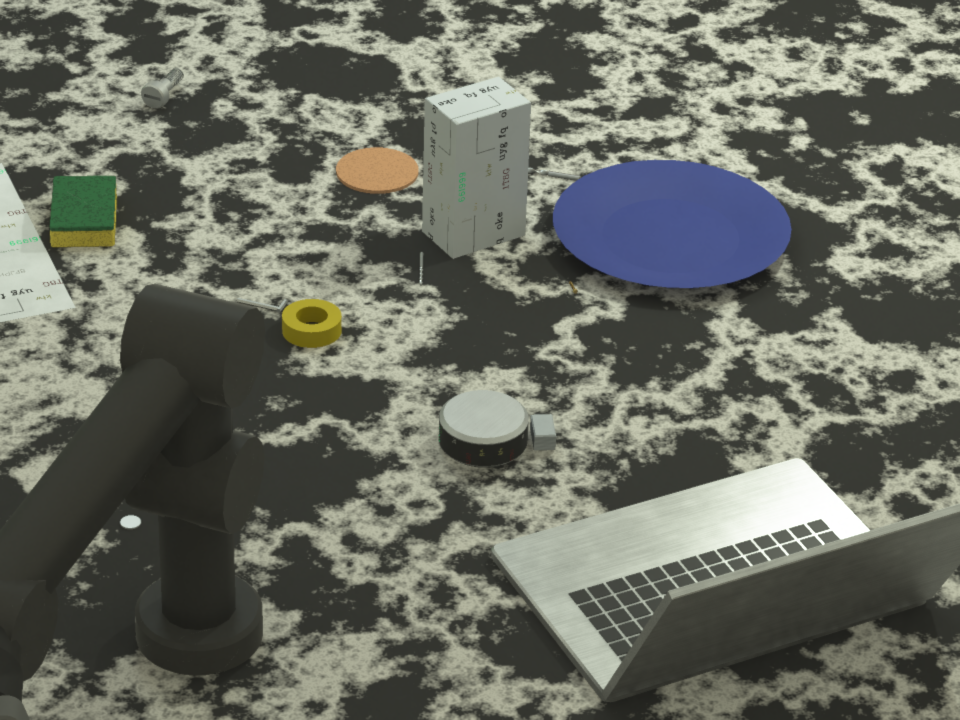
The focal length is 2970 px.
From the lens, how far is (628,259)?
3.101 metres

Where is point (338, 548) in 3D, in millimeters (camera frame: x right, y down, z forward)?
(-129, 171, 2701)

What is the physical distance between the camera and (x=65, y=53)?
3.431 meters

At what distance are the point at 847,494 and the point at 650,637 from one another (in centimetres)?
43.0

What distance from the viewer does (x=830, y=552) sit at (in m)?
2.417

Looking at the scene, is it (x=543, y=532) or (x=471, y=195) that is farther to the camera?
(x=471, y=195)

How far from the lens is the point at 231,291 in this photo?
3.038 metres

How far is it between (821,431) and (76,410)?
0.718 meters

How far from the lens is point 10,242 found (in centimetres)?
310.1

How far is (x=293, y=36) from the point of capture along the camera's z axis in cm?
347.9

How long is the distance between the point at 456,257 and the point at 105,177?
15.30 inches

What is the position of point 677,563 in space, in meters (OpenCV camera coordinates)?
(0.178, 0.183, 2.676)

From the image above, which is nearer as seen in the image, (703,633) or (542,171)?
(703,633)

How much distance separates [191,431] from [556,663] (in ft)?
1.294

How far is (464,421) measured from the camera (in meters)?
2.807

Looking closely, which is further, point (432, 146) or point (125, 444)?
point (432, 146)

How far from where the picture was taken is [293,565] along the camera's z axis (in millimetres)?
2679
